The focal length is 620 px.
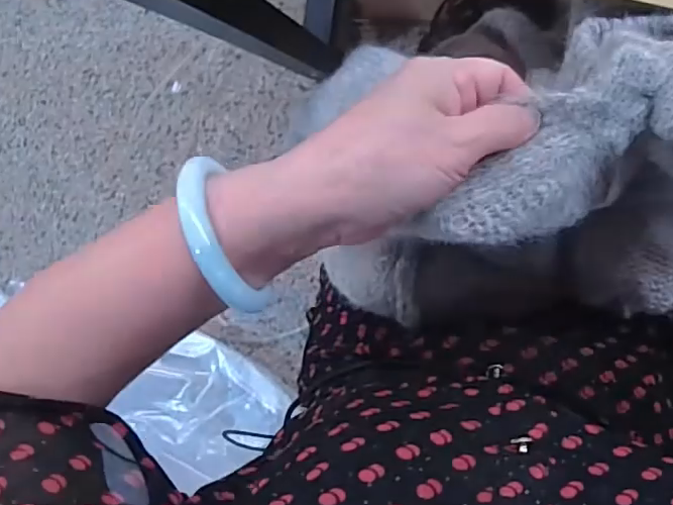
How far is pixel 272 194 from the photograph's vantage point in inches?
9.15

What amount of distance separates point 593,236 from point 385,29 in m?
0.770

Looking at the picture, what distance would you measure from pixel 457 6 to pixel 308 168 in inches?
12.81

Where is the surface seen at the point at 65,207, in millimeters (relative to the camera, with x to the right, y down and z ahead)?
(-559, -98, 1188)

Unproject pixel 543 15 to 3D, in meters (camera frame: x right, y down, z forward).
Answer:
(0.149, -0.182, 0.426)

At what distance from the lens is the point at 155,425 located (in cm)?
114.4

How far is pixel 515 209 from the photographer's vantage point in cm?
26.0

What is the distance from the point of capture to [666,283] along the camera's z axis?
33.0 cm

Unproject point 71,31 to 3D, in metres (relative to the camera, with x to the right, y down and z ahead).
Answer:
(-0.554, -0.447, 1.130)

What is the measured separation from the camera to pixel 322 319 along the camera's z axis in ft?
1.686

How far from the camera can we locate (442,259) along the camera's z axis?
380 millimetres

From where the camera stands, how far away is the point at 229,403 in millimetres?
1141

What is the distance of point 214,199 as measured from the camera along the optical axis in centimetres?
23.9

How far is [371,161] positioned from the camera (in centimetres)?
22.6
